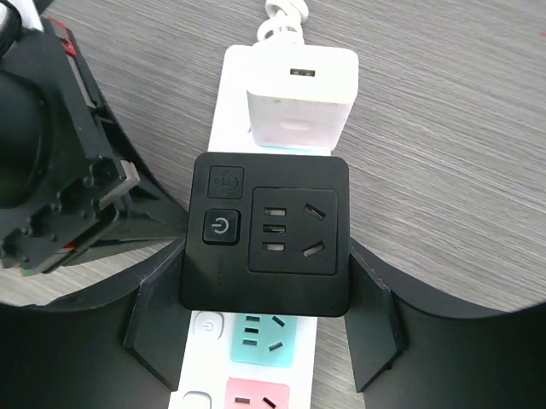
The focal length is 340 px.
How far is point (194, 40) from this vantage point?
0.267 m

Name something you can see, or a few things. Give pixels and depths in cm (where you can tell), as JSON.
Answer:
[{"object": "white power strip", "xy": [205, 362], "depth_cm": 16.7}, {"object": "cord stub", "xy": [286, 13]}, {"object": "white charger", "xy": [299, 98], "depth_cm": 15.8}, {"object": "black square plug", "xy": [264, 234], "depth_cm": 11.7}]

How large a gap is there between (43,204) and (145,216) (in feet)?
0.134

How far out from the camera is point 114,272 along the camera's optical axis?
8.62 inches

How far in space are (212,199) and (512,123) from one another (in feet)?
0.813

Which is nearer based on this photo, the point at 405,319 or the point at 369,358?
the point at 405,319

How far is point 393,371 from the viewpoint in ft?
0.258

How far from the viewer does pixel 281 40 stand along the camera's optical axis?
0.770 ft

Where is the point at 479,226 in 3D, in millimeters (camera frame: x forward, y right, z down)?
(230, 142, 15)

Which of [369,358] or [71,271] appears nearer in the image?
[369,358]

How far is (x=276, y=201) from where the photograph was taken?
120mm

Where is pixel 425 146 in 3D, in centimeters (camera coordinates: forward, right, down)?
(24.5, 11.1, -4.2)

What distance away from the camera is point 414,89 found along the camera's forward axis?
10.12 inches

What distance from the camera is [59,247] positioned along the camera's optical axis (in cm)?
13.7

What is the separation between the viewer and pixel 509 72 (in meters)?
0.262

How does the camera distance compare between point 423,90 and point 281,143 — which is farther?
point 423,90

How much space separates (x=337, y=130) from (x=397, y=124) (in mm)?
91

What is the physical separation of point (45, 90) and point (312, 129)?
0.406 feet
